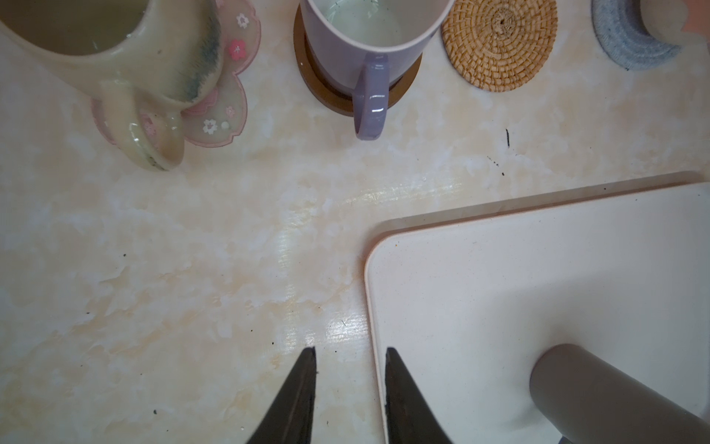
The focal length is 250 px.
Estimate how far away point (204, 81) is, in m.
0.17
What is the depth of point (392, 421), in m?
0.07
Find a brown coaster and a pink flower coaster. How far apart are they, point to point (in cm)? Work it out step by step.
Brown coaster: pixel (496, 34), depth ≈ 22.3 cm
Pink flower coaster: pixel (215, 119), depth ≈ 21.2 cm
Gap in the image plane ≈ 25.8 cm
Depth gap = 22.3 - 21.2 = 1.1 cm
Straight-line distance = √(gap in the image plane² + depth gap²) = √(25.8² + 1.1²) = 25.8 cm
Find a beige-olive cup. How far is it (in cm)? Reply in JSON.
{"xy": [137, 53], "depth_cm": 12.5}
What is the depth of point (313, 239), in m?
0.23
